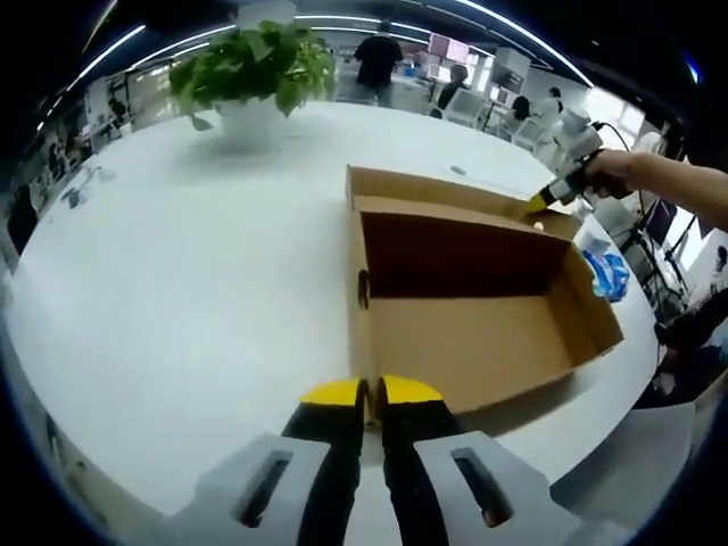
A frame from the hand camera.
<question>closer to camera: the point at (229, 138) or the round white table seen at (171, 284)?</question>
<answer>The round white table seen at (171, 284) is nearer the lens.</answer>
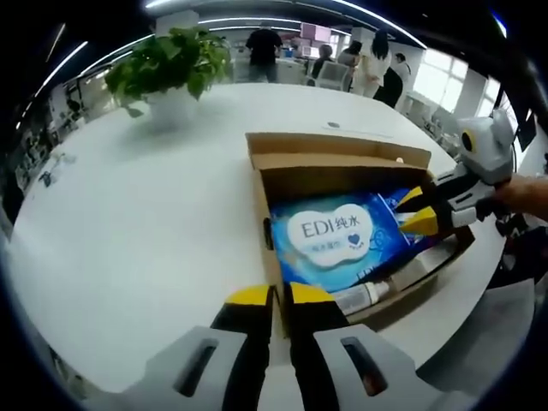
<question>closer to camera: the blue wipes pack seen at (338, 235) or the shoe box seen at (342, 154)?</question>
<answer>The blue wipes pack is nearer the lens.</answer>
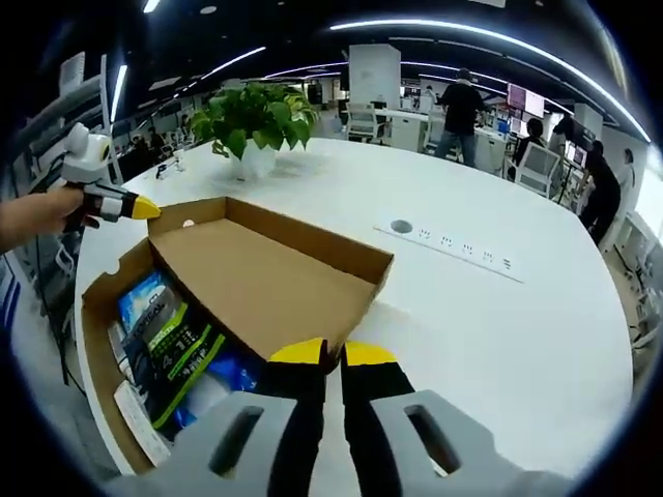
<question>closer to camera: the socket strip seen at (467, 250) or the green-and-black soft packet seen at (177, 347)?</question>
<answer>The green-and-black soft packet is nearer the lens.</answer>
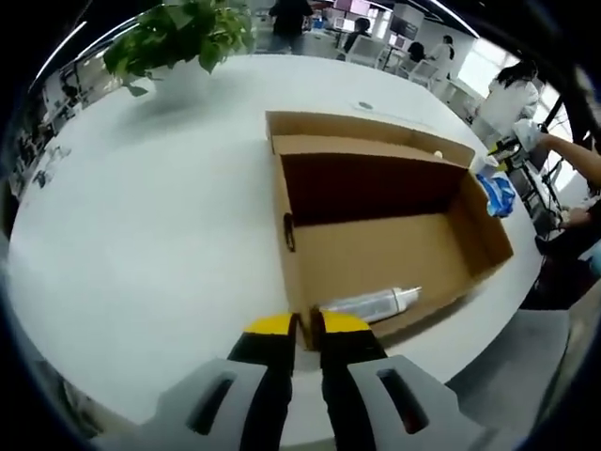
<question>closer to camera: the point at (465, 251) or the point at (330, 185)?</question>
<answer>The point at (330, 185) is nearer the lens.</answer>
